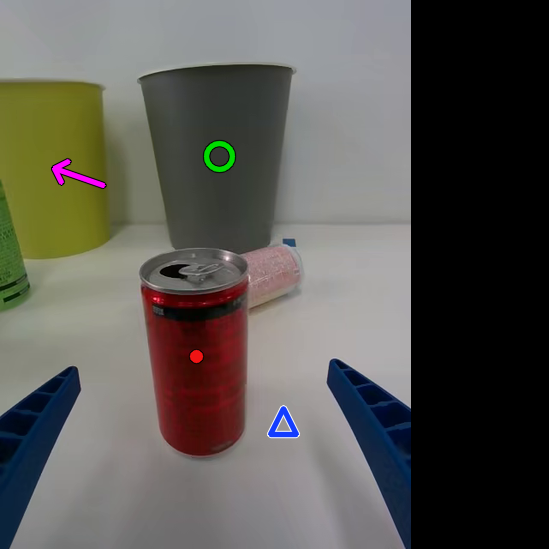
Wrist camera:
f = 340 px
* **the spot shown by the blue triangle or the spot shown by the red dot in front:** The spot shown by the red dot.
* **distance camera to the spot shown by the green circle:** 16 in.
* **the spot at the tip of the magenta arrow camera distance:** 17 in.
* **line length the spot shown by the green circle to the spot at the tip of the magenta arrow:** 9 in.
